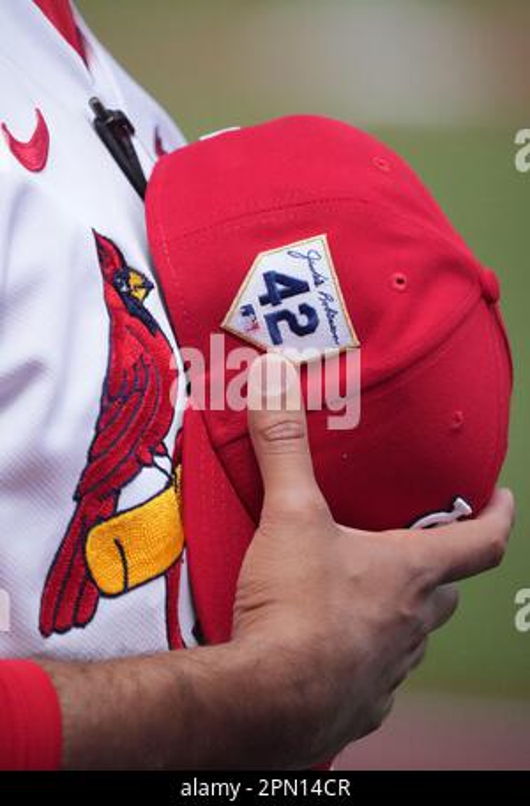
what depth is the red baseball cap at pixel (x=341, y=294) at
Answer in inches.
About 24.8 inches.
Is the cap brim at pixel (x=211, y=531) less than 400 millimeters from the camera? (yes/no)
No.
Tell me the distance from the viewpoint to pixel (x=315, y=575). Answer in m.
About 0.604 meters.
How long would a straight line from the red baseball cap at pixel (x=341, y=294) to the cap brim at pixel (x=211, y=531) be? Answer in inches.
About 4.7 inches.
